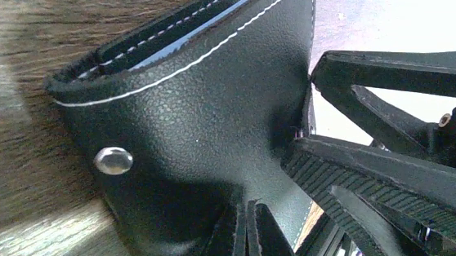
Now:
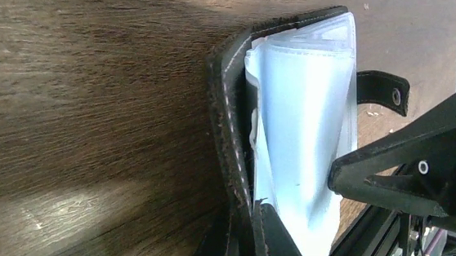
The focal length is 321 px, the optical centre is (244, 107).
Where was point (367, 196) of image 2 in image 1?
moved
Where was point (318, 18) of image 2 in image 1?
hidden
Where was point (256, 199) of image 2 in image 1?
moved
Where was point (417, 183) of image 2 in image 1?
moved
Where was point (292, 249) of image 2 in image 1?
on the gripper
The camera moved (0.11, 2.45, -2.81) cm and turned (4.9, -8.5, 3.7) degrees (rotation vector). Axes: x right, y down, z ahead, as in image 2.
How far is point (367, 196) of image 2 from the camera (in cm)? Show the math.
Same point in image 1: it moved, so can't triangulate
Depth ≈ 13.8 cm
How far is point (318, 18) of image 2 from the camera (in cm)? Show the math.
Same point in image 1: hidden, so can't triangulate
Depth ≈ 15.9 cm
